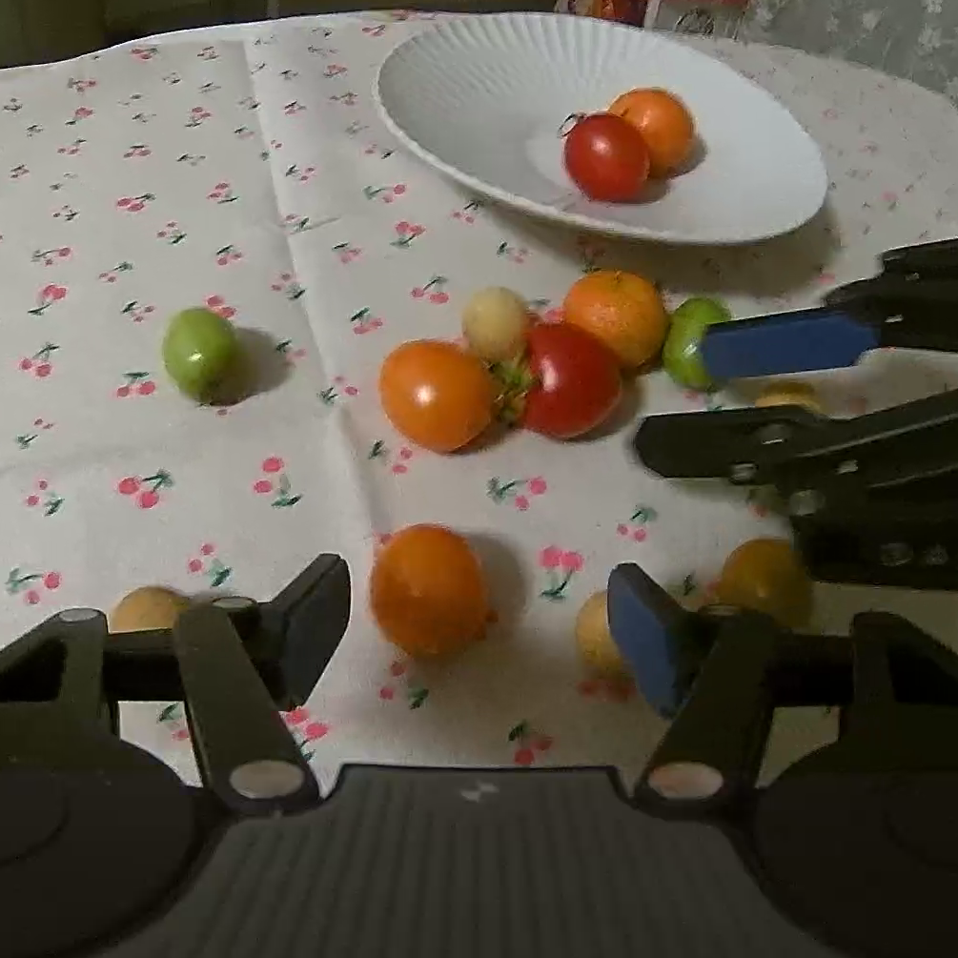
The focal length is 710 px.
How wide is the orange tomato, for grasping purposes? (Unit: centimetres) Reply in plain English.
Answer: Just about 3.0cm.
